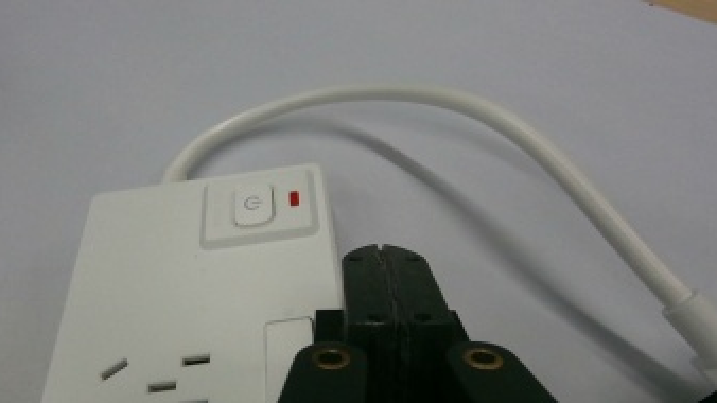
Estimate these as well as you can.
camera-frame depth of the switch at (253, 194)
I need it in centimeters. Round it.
roughly 16 centimeters

